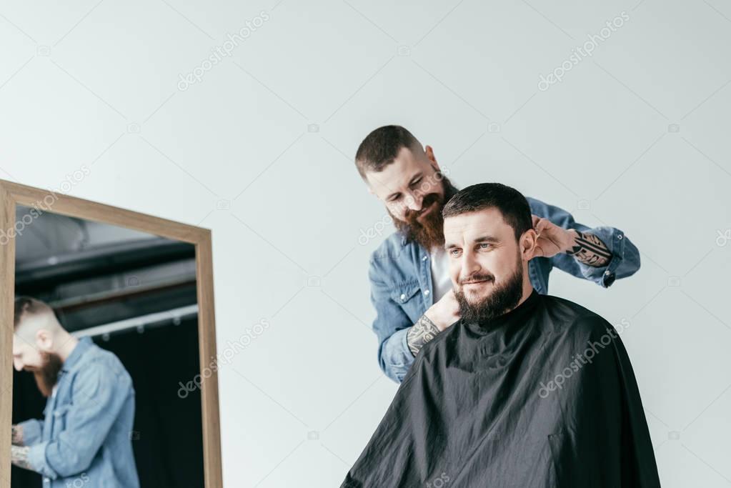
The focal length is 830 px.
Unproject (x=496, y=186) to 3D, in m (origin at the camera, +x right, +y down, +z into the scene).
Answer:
(0.43, -0.19, 2.72)

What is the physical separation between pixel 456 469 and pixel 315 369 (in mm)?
1044

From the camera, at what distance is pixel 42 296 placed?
2729 mm

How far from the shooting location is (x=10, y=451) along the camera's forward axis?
8.34 feet

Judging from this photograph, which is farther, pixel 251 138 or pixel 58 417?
pixel 251 138

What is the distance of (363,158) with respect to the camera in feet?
10.9

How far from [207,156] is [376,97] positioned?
2.45ft

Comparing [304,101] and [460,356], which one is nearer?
[460,356]

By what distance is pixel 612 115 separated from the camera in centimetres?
313

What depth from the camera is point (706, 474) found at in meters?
2.80

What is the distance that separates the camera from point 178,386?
3.09 m

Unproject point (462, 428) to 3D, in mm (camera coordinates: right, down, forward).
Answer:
(289, 549, 2457)

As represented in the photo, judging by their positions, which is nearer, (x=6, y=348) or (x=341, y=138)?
(x=6, y=348)

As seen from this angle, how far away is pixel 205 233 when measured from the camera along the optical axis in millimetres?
3318

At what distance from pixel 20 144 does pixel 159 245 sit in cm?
62

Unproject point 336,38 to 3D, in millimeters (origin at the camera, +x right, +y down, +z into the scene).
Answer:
(-121, -872, 3496)

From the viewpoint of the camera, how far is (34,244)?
276cm

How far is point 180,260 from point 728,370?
2.05m

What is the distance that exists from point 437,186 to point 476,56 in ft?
1.95

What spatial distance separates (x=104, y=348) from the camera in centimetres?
291

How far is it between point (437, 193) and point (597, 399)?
3.71 feet
